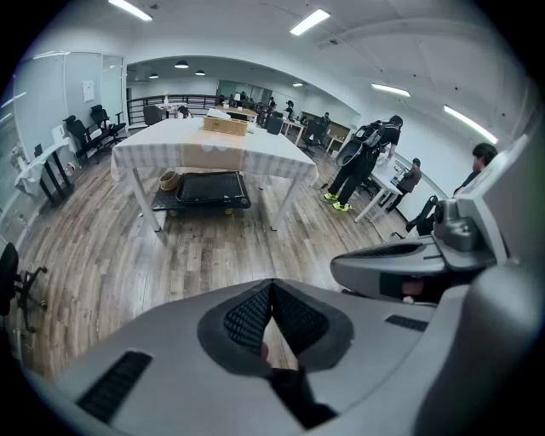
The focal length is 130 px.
Looking at this photo, would you say pixel x=194, y=111 is nearer to the camera than the holder at x=226, y=126?

No

distance from camera to pixel x=342, y=210?

The depth is 2.03 m.

Estimate depth: pixel x=340, y=127.

It's roughly 4.69 m from the lens.

Please determine whether pixel x=306, y=246 is closer to the camera than pixel x=286, y=261.

No

Depth of pixel x=253, y=267 from the viewer?

It's about 0.98 m away.

So how far away from us is pixel x=291, y=256 in this picture?

1.15 m or so.

Let me check the distance from pixel x=291, y=256 to the holder at x=226, y=126.

They're about 1.18 m apart.

